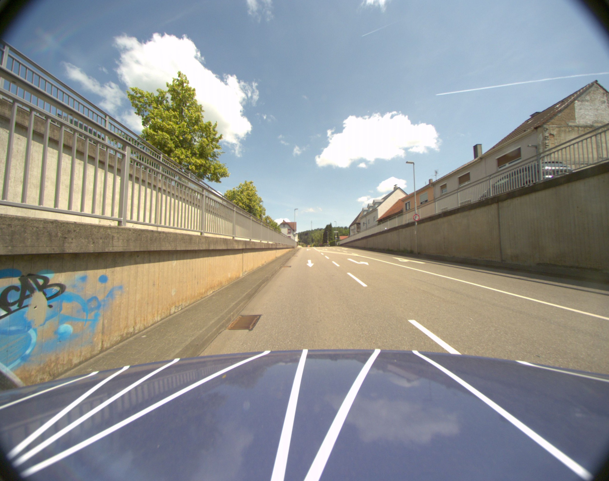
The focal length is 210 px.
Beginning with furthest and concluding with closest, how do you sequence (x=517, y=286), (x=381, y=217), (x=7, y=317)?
(x=381, y=217) → (x=517, y=286) → (x=7, y=317)

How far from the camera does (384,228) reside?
2749 cm

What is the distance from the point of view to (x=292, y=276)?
1050cm

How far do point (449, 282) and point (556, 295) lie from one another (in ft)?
8.74

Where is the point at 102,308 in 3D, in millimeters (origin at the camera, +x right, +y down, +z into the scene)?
(-2650, 850, 2786)

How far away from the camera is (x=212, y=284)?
598 cm

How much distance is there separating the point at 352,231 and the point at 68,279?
2828 inches

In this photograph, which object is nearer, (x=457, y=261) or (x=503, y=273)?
(x=503, y=273)

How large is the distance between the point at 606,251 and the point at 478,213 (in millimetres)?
5579

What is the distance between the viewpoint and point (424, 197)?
31323mm

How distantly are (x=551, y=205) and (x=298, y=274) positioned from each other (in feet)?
36.1

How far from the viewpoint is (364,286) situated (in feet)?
26.0

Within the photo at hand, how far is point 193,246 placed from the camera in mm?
4791

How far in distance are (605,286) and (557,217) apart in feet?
10.5

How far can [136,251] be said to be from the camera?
10.4 feet

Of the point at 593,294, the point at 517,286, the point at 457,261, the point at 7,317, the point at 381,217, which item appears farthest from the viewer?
the point at 381,217

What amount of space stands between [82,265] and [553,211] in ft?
46.0

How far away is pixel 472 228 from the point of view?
42.1 ft

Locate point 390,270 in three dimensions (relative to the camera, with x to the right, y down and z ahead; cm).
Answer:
(455, 151, 1149)

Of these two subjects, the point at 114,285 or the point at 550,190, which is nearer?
the point at 114,285

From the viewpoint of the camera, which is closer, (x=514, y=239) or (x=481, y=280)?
(x=481, y=280)

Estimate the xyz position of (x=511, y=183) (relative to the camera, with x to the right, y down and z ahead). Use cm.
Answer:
(1011, -291, 1052)

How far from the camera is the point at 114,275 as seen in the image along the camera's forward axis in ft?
9.67
